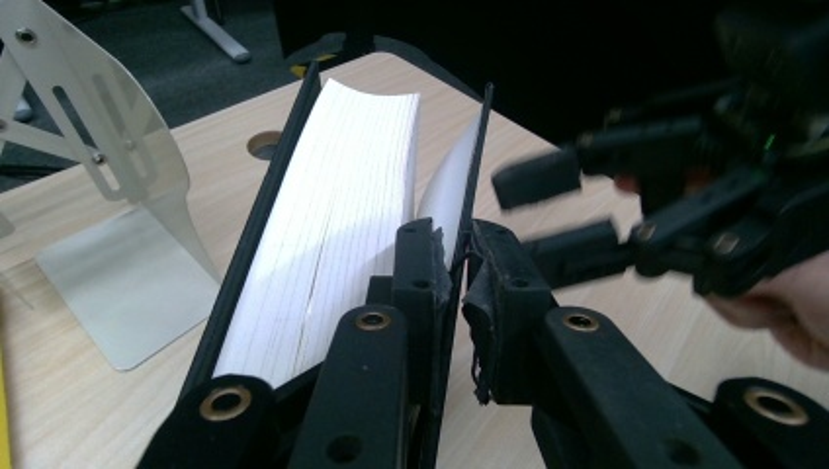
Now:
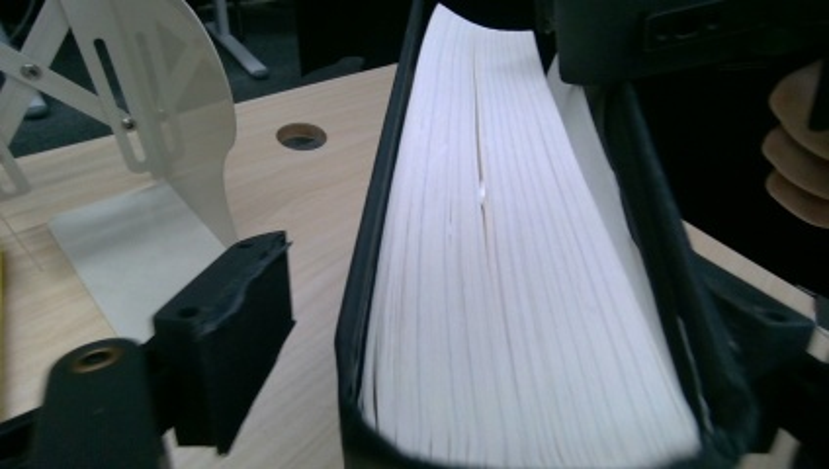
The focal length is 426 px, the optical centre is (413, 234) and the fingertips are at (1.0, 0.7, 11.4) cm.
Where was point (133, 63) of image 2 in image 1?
[93, 105]
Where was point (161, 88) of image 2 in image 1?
[125, 122]
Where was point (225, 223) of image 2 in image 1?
[197, 245]
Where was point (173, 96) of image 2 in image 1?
[138, 128]
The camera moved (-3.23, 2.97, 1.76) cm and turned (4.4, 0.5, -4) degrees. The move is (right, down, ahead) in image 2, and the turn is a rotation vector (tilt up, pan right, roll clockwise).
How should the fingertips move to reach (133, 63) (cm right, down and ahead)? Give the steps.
Same point in image 1: (93, 105)
Lens distortion: small
Without the rotation = (93, 105) rotated by (-4.4, -0.5, 4) degrees = (103, 118)
Disparity in y = 118 − 63 = 55 px
Pixels from centre = 118 − 234 = -116 px
Depth = (focal length × move down − pixels from centre × move ahead) / disparity = (426 × 2.97 − (-116) × 1.76) / 55 = (1265.22 − (-204.16)) / 55 = 1469.38 / 55 = 26.7 cm
Right of the camera ≈ -17.8 cm
Down from the camera ≈ -10.9 cm
From the fingertips = (right, down, depth) − fingertips = (-17.8, -10.9, 26.7) − (1.0, 0.7, 11.4) = (-18.8, -11.6, 15.3) cm
Is that point where the fingertips would close? no
